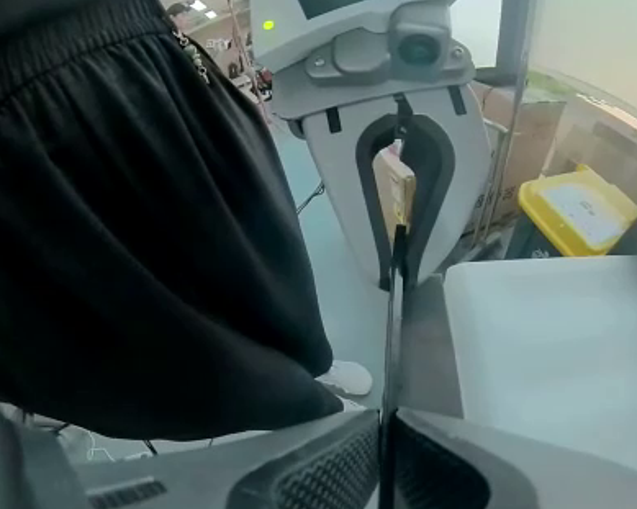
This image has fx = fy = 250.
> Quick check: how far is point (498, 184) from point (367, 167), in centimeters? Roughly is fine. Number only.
72
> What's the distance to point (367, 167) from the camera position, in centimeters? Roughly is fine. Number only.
12
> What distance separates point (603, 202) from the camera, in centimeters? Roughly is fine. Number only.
40
